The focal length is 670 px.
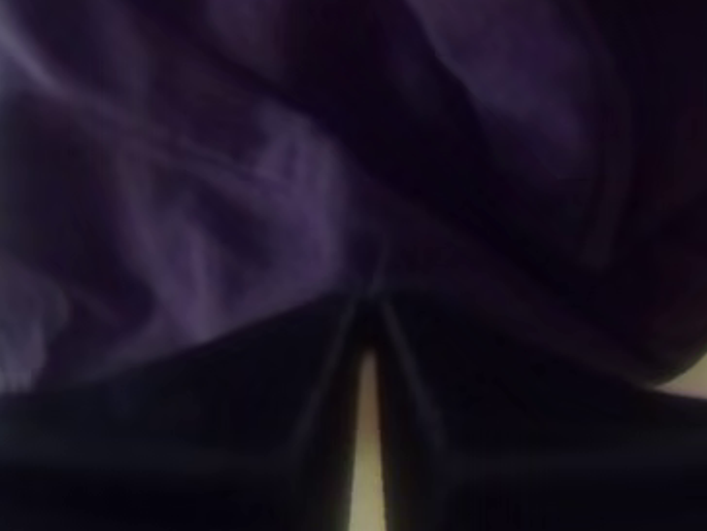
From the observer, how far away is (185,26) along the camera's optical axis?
147 millimetres

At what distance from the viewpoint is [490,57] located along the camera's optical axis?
10.7 centimetres

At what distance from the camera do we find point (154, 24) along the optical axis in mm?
149

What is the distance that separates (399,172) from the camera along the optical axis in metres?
0.130

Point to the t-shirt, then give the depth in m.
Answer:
(220, 72), 0.143 m

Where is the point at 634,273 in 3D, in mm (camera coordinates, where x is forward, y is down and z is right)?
(130, 3, 58)

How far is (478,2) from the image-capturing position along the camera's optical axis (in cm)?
10.4

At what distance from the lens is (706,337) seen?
0.439 ft

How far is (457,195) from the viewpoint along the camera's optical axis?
0.127 meters

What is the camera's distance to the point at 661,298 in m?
0.132

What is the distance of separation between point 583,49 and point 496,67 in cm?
1.5

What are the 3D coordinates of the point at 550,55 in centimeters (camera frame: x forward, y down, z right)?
(10.3, -3.4, 3.3)
